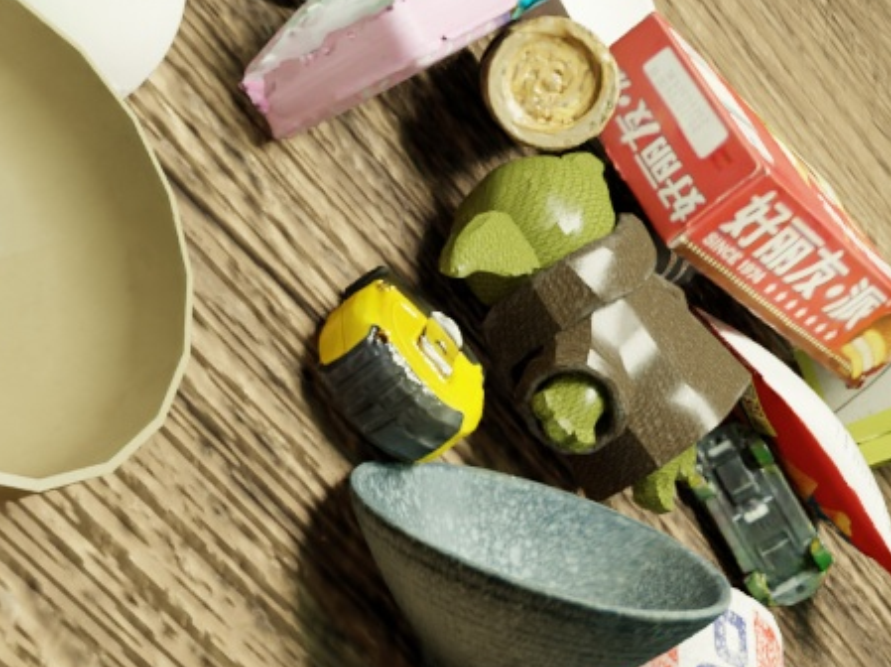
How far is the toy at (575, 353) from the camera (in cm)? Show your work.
Edge pixels: (483, 177), (689, 470)
Physical span ~ 14.7 cm
Span in the image = sqrt((689 - 483)**2 + (470 - 177)**2) = 358 px
Focal length ~ 1820 px
Depth = focal length * physical span / span in the image = 1820 * 14.7 / 358 = 74.7 cm
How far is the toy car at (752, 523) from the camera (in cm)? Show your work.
Edge pixels: (710, 432), (805, 601)
Physical span ~ 9.0 cm
Span in the image = sqrt((805 - 710)**2 + (601 - 432)**2) = 194 px
Depth = focal length * physical span / span in the image = 1820 * 9.0 / 194 = 84.4 cm
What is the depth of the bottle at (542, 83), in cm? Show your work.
Edge pixels: (550, 14), (551, 152)
Physical span ~ 6.0 cm
Span in the image = sqrt((551 - 550)**2 + (152 - 14)**2) = 138 px
Depth = focal length * physical span / span in the image = 1820 * 6.0 / 138 = 79.1 cm
